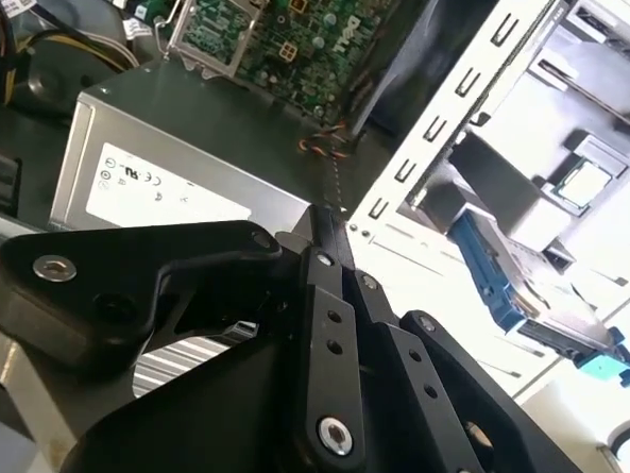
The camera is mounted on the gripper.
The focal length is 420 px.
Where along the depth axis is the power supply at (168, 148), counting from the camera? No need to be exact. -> 20 cm.
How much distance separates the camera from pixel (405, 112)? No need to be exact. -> 19 cm.
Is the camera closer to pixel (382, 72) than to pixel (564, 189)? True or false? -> True.
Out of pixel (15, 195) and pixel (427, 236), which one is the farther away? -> Pixel (427, 236).
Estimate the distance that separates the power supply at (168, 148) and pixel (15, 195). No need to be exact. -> 9 cm.
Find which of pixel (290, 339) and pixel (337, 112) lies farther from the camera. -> Pixel (337, 112).
